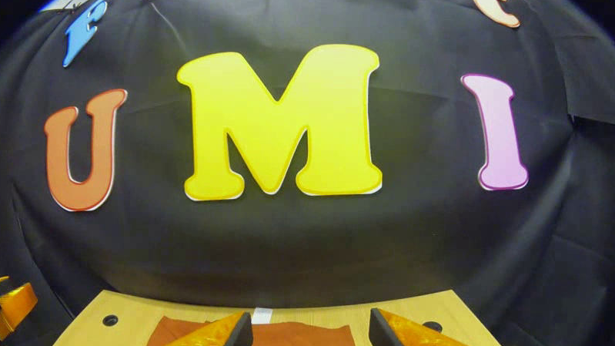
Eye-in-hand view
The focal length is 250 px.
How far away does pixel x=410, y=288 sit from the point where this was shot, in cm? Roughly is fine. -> Maybe 54 centimetres.
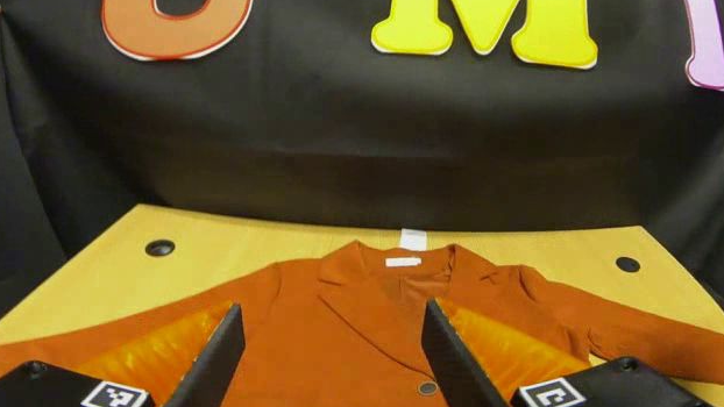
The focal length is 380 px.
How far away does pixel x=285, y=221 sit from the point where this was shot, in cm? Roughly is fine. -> Maybe 65 centimetres.
